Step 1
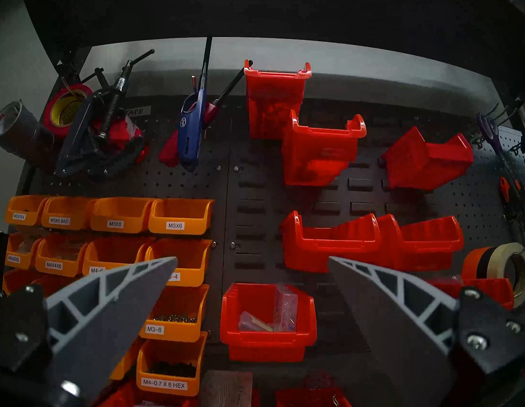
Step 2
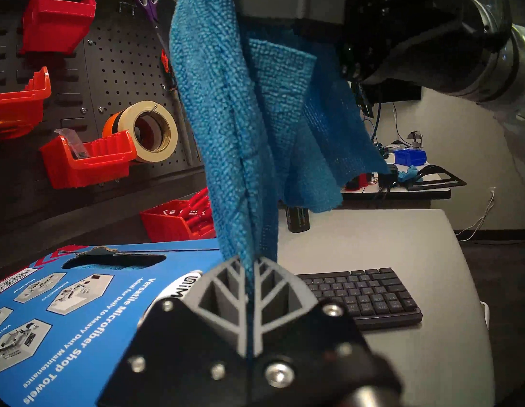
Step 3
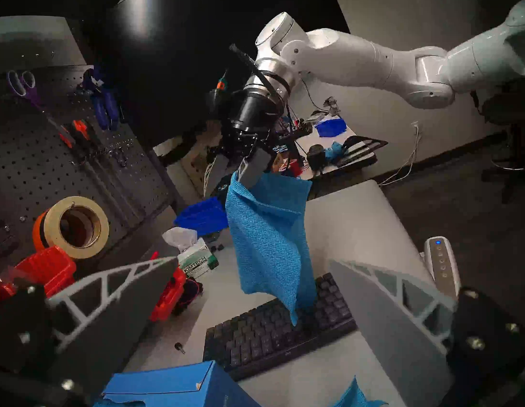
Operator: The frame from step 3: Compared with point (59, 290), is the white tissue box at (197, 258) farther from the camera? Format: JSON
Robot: {"answer": true}
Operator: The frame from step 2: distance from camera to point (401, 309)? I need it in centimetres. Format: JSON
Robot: {"answer_cm": 29.0}
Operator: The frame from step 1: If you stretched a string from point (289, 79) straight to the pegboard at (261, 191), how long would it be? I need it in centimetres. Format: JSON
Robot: {"answer_cm": 20.6}
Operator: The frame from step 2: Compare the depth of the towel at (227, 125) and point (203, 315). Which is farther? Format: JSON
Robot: {"answer": "towel at (227, 125)"}
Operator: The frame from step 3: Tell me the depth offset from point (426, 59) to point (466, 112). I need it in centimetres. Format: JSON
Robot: {"answer_cm": 160.5}
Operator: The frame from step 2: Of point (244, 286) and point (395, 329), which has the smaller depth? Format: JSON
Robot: {"answer": "point (244, 286)"}
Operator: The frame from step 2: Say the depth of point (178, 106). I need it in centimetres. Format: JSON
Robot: {"answer_cm": 59.1}
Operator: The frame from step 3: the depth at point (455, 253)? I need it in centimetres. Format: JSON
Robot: {"answer_cm": 136.1}
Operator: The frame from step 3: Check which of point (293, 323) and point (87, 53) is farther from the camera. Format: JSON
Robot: {"answer": "point (87, 53)"}
